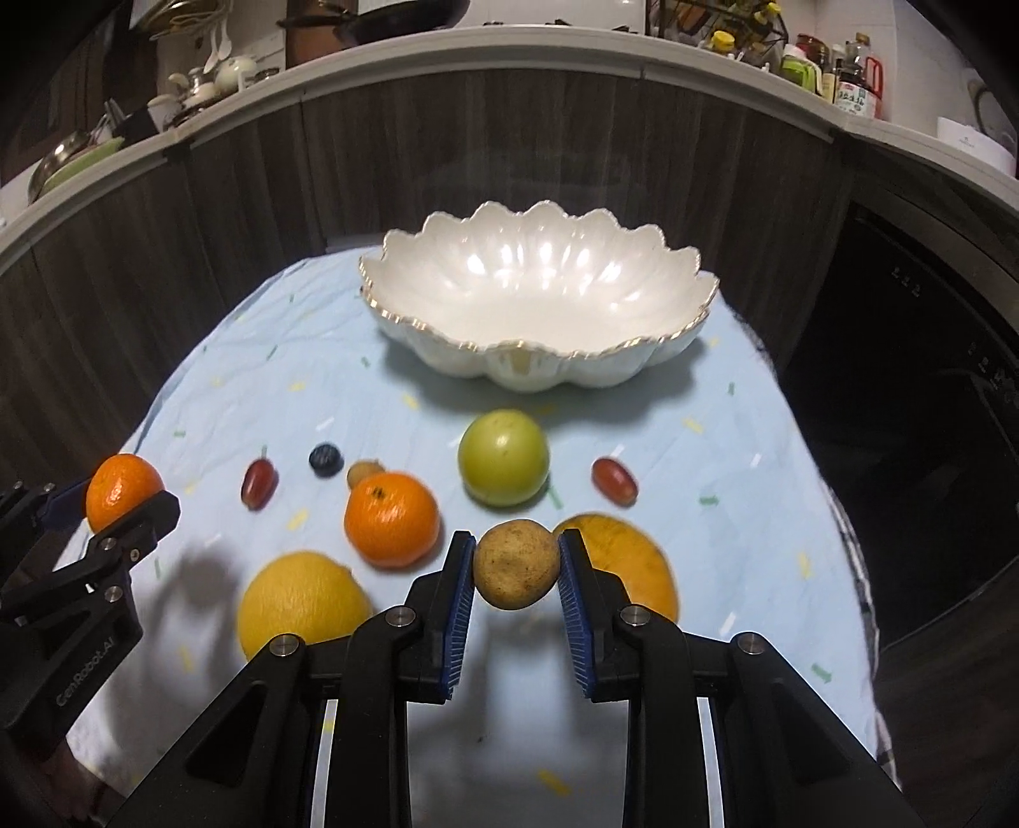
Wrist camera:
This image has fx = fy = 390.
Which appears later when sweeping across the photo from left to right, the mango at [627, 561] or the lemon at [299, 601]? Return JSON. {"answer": "the mango"}
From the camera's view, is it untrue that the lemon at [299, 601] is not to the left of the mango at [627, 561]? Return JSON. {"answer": "yes"}
